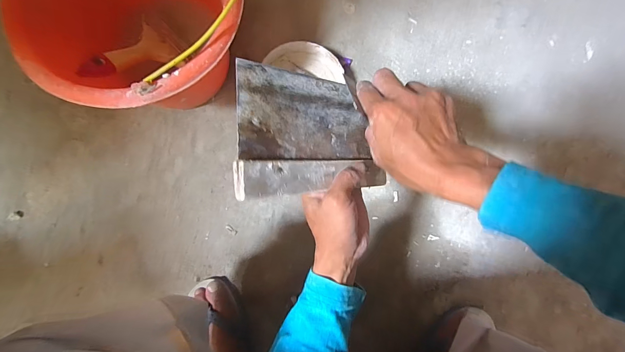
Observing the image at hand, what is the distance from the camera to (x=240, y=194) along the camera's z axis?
249 mm

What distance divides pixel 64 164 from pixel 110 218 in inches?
5.19

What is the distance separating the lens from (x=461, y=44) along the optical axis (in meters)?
0.572

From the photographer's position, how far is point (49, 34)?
0.418 metres

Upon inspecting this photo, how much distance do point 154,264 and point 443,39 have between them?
0.681 meters

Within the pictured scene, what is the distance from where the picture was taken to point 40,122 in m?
0.583

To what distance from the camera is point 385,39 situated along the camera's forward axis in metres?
0.576

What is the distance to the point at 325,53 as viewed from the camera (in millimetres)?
549

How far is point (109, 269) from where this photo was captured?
58.1 centimetres

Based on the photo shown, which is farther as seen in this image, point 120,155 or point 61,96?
point 120,155

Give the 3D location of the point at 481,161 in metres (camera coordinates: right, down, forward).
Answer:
(0.139, -0.012, 0.254)

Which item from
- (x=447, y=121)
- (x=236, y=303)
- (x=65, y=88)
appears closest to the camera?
(x=447, y=121)

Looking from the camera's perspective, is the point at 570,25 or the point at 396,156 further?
the point at 570,25

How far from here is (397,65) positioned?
0.569 m

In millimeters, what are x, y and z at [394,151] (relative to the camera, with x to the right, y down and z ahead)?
(73, -22, 273)

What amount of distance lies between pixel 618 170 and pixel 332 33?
0.579 metres

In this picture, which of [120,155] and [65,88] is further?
[120,155]

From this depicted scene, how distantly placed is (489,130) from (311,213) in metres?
0.423

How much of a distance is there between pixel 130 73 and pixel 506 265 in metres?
0.710

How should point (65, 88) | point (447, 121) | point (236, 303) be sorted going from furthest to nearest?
point (236, 303), point (65, 88), point (447, 121)

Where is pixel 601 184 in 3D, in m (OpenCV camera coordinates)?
(0.524, 0.015, 0.559)

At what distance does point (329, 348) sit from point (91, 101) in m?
0.397

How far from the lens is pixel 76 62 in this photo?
0.444 meters
